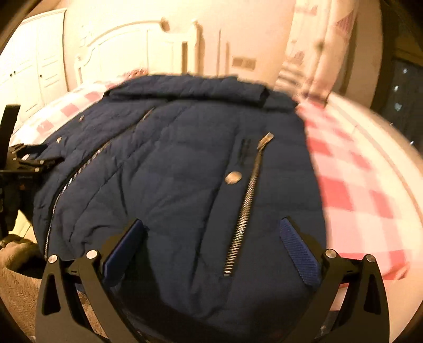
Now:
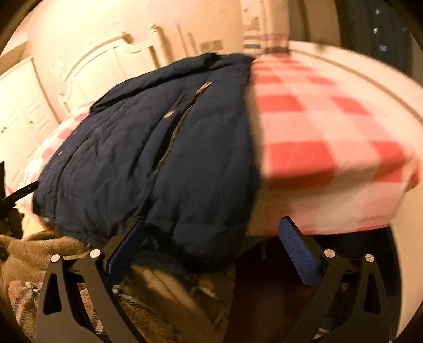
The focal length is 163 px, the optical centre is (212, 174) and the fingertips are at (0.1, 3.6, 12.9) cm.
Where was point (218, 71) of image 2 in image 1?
[274, 117]
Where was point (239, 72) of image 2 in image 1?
[298, 129]
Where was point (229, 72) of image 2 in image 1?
[288, 126]
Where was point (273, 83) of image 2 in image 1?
[325, 154]
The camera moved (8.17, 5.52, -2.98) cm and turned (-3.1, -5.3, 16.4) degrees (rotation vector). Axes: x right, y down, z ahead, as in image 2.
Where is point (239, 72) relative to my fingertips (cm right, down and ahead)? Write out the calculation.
Same point in image 1: (298, 129)
Lens distortion: too large to triangulate
Depth by eye: about 22.4 cm
Right of the camera: about 4.5 cm
Down from the camera: about -16.4 cm
Offset = (right, down, depth) - fingertips = (4.5, -16.4, 22.4) - (0.1, 3.6, 12.9) = (4.4, -20.0, 9.5) cm
Between the fingers? no
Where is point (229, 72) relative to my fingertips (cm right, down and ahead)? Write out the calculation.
Same point in image 1: (288, 126)
Lens distortion: too large to triangulate
Depth by eye: about 22.7 cm
Right of the camera: about 2.8 cm
Down from the camera: about -16.5 cm
Offset = (right, down, depth) - fingertips = (2.8, -16.5, 22.7) - (0.1, 3.6, 12.9) = (2.7, -20.1, 9.8) cm
Between the fingers? no
